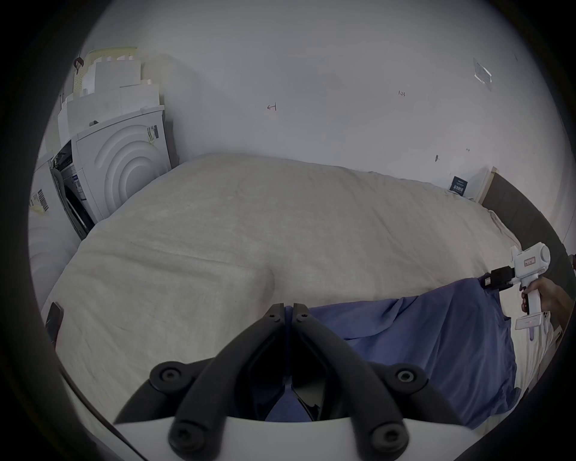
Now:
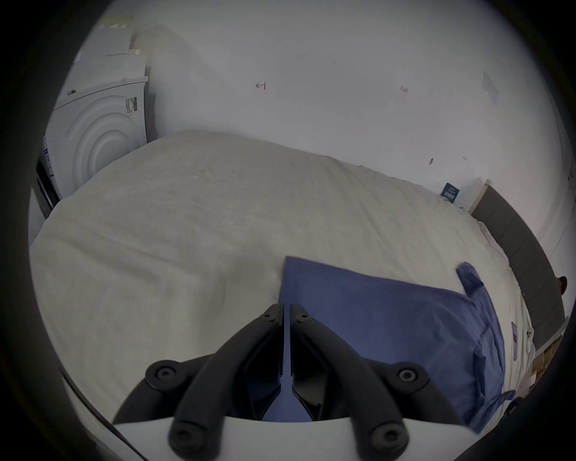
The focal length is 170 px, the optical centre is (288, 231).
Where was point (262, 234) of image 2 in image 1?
[296, 239]
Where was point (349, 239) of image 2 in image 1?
[365, 237]
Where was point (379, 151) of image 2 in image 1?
[386, 156]
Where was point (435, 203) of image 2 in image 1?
[443, 198]
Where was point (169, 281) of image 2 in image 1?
[229, 280]
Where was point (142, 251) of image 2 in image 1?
[199, 259]
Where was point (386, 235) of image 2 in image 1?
[396, 232]
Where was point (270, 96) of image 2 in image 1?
[281, 116]
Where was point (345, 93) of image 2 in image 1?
[348, 106]
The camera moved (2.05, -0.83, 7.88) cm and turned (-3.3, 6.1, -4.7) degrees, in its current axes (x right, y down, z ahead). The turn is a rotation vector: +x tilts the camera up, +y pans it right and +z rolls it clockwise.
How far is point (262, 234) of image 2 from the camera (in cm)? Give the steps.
Same point in image 1: (296, 239)
Lens distortion: small
Corrected for the turn = (296, 239) rotated by (3.3, -6.1, 4.7) degrees = (278, 229)
Parallax in x = 278 − 262 = 16 px
Pixels from centre = 278 − 288 = -10 px
Depth = (focal length × move right − pixels from centre × move ahead) / parallax = (170 × 2.05 − (-10) × 7.88) / 16 = (348.5 − (-78.8)) / 16 = 427.3 / 16 = 26.7 cm
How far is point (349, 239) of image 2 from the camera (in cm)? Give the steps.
Same point in image 1: (365, 237)
Lens distortion: small
Corrected for the turn = (365, 237) rotated by (3.3, -6.1, 4.7) degrees = (344, 232)
Parallax in y = 232 − 239 = -7 px, too small to triangulate
Depth ≈ 30.8 cm
